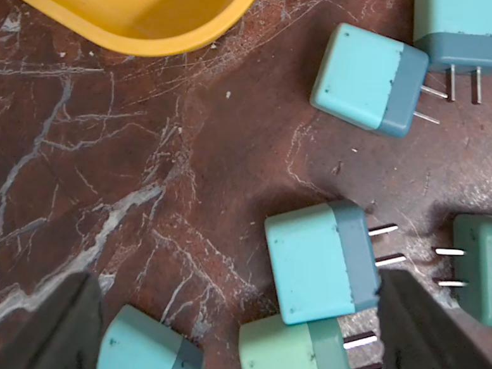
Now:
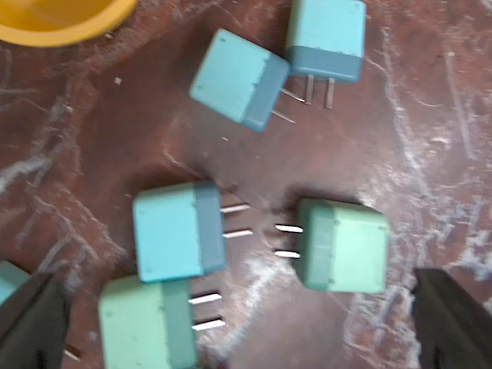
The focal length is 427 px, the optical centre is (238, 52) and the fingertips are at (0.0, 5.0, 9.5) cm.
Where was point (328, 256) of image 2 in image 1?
out of view
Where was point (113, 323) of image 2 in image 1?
out of view
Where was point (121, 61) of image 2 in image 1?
[229, 72]
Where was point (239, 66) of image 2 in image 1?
[370, 62]
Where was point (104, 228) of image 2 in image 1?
[230, 262]
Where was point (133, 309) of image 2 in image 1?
[279, 358]
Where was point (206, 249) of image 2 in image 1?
[356, 281]
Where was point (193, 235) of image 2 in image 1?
[340, 265]
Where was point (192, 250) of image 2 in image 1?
[342, 283]
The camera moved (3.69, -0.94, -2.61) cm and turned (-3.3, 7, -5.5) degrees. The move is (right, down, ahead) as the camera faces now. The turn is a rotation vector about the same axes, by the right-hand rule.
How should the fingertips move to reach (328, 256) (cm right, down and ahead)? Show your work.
Match in image 1: out of view, so can't triangulate
Depth by eye ≈ 23.0 cm
Right of the camera ≈ 4.9 cm
Down from the camera ≈ 10.3 cm
From the fingertips = (right, down, depth) - fingertips = (4.9, 10.3, 23.0) - (0.0, 5.0, 9.5) = (4.9, 5.3, 13.5) cm
Between the fingers? no
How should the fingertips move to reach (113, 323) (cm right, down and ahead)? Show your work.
Match in image 1: out of view, so can't triangulate
Depth by eye ≈ 21.3 cm
Right of the camera ≈ -6.3 cm
Down from the camera ≈ 12.7 cm
From the fingertips = (right, down, depth) - fingertips = (-6.3, 12.7, 21.3) - (0.0, 5.0, 9.5) = (-6.3, 7.7, 11.8) cm
Between the fingers? no
